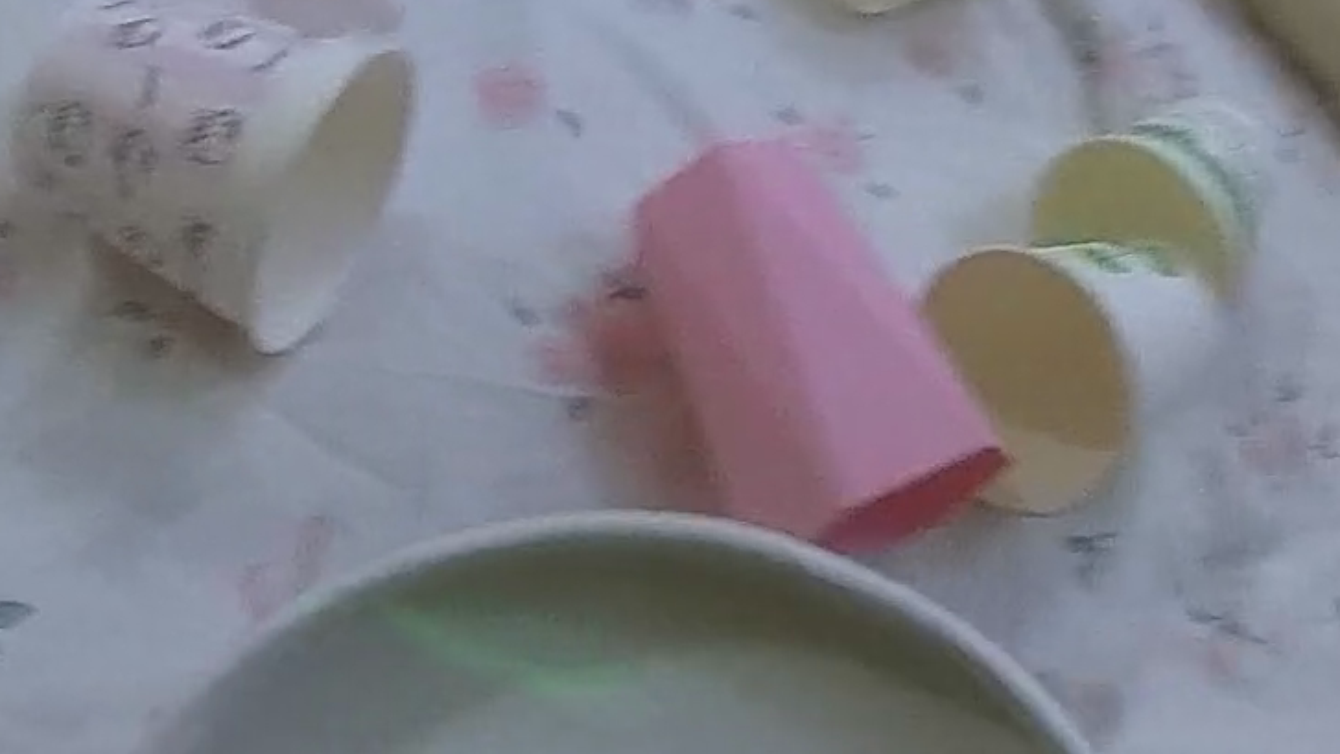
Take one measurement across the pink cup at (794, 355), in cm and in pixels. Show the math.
Actual span ≈ 5.5 cm
Edge pixels: (697, 419), (896, 288)
Span in pixels = √((896 − 697)² + (419 − 288)²) = 238 px
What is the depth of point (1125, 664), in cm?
29.7
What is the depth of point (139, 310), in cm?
25.0
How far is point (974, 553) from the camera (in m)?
0.296
